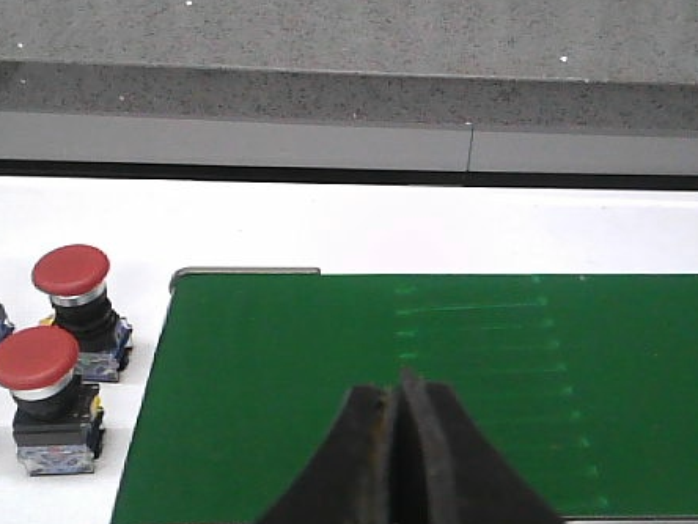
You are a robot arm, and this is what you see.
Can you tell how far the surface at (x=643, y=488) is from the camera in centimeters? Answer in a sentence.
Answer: The camera sees the surface at (x=643, y=488) at a depth of 31.5 cm.
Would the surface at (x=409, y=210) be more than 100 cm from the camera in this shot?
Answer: no
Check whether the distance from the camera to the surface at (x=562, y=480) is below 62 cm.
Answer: yes
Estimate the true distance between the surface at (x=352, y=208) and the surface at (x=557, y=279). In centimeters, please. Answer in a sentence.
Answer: From the surface at (x=352, y=208) to the surface at (x=557, y=279) it is 20.5 cm.
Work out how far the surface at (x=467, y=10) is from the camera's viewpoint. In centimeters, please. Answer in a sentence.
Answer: The range from the camera to the surface at (x=467, y=10) is 62.7 cm.
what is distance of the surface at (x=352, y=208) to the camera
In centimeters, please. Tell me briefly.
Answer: The camera depth at the surface at (x=352, y=208) is 57.9 cm.
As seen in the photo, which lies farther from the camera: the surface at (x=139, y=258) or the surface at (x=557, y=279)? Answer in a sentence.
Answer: Ranking the surface at (x=139, y=258) and the surface at (x=557, y=279) by depth, the farther comes out as the surface at (x=139, y=258).
